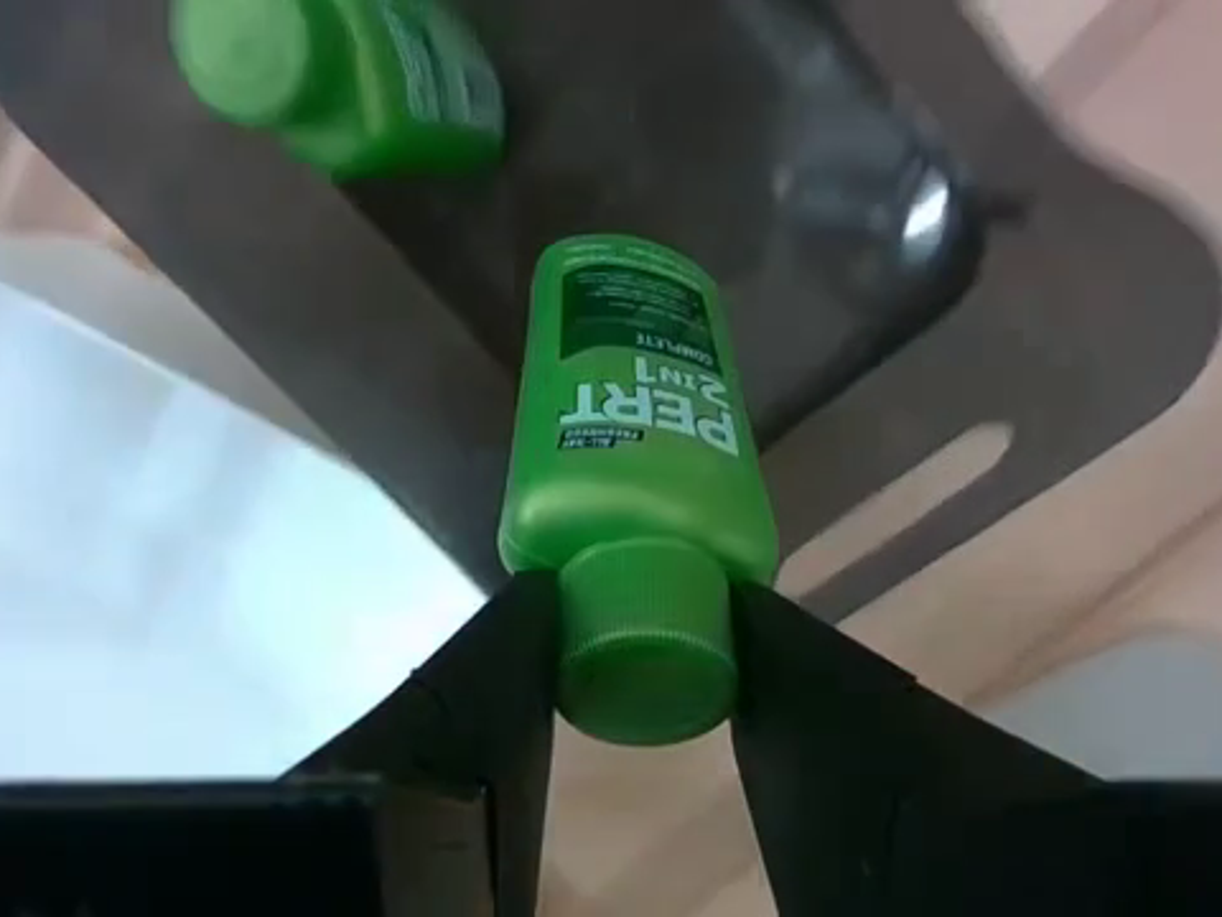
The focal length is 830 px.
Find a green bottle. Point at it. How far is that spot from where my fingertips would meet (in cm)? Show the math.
Where the fingertips would meet: pixel (638, 610), depth ~ 11.0 cm
Green bottle: pixel (637, 500), depth ~ 10.3 cm
Ahead = object depth - fingertip depth = 10.3 - 11.0 = -0.7 cm
Right of the fingertips ~ -0.1 cm
Down from the fingertips ~ -1.5 cm
Total distance = sqrt(ahead**2 + right**2 + down**2) = sqrt((-0.7)**2 + (-0.1)**2 + (-1.5)**2) = 1.7 cm
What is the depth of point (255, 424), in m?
0.181
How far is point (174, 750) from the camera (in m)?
0.211
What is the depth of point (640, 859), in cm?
30.0
